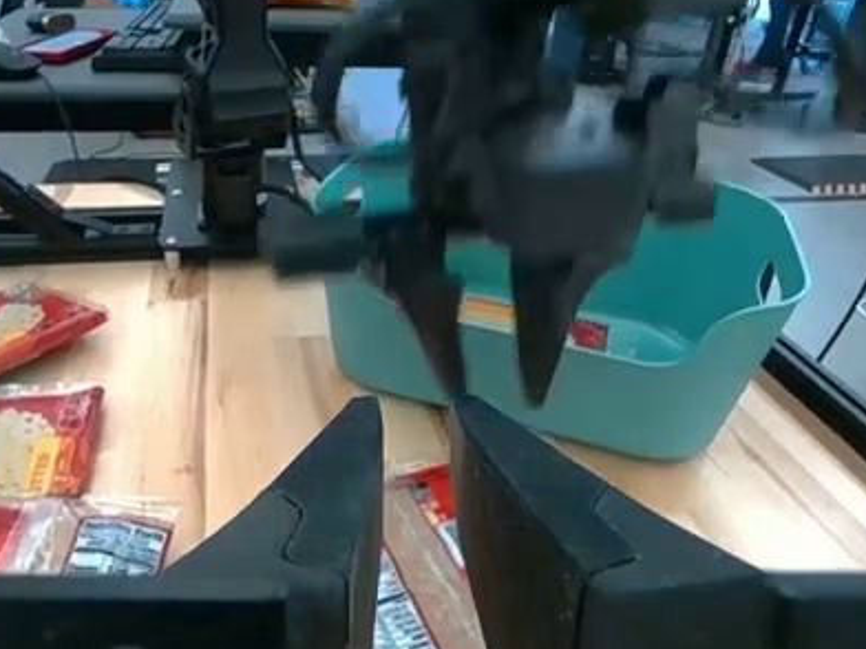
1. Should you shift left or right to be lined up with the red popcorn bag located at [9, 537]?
left
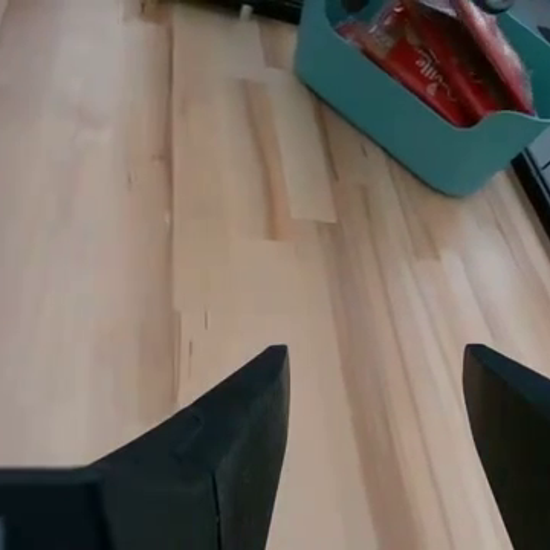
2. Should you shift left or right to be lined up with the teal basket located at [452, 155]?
right
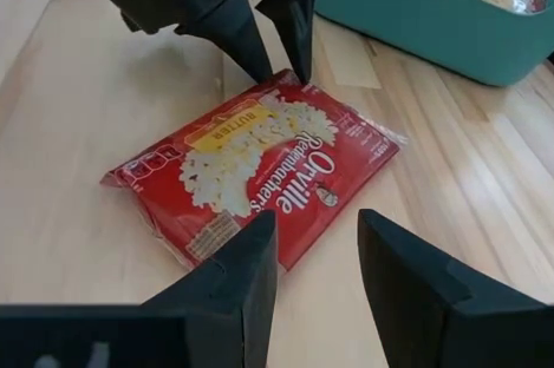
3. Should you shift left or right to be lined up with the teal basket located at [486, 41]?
right
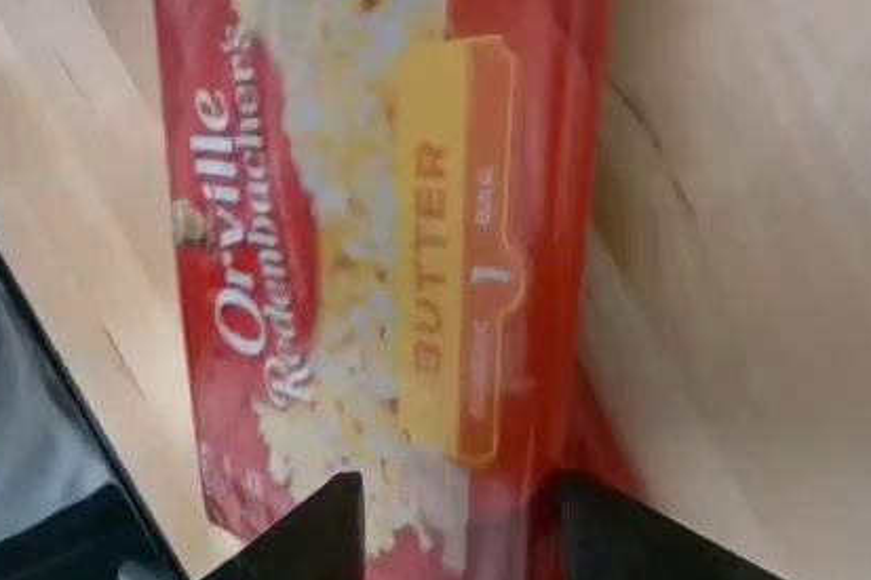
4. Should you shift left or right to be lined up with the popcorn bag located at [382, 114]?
left
